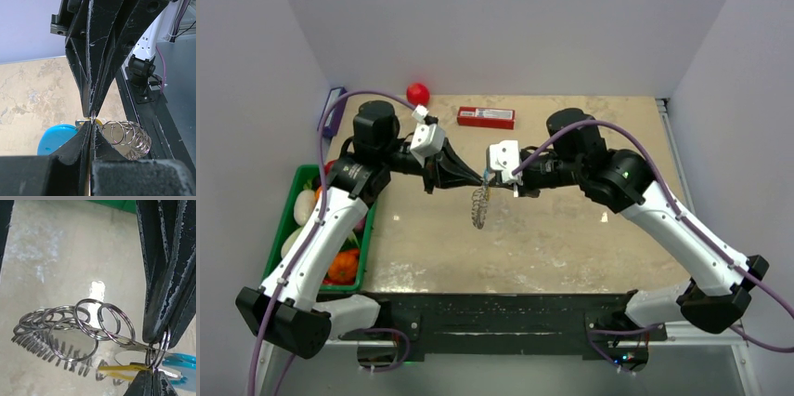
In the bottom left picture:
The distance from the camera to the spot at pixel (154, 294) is 14.0 cm.
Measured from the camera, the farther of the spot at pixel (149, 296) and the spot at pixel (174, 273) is the spot at pixel (149, 296).
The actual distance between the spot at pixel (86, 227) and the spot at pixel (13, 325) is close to 20.7 cm.
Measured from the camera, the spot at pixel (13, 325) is 48.9 cm away.
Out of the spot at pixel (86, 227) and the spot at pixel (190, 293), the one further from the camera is the spot at pixel (86, 227).
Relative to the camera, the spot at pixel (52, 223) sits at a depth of 55.7 cm.
